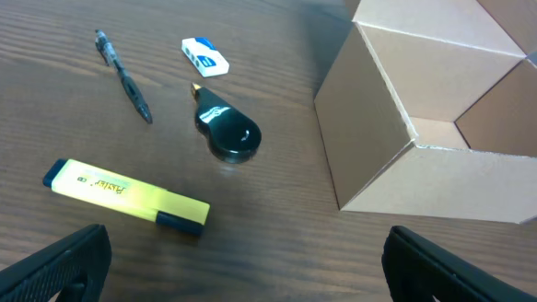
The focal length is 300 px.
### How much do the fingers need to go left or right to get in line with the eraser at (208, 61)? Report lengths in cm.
3.8 centimetres to the left to line up with the eraser at (208, 61).

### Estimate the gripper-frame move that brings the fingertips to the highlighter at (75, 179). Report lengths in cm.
The hand-frame displacement from the fingertips to the highlighter at (75, 179) is 11.7 centimetres to the left, 4.5 centimetres down and 10.1 centimetres forward.

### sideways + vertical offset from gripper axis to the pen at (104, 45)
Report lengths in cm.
To line the gripper up with the pen at (104, 45) in its own frame, it should move 14.5 centimetres to the left and 2.2 centimetres up.

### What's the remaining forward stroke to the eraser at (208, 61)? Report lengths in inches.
Approx. 9.7 inches.

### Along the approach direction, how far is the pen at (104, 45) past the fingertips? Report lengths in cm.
Still 24.6 centimetres.

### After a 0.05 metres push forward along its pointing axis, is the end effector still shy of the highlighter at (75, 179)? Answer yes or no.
yes

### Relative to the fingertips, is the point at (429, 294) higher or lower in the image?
In the image, the point at (429, 294) appears lower than the fingertips.

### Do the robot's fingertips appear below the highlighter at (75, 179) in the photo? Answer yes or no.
Yes.

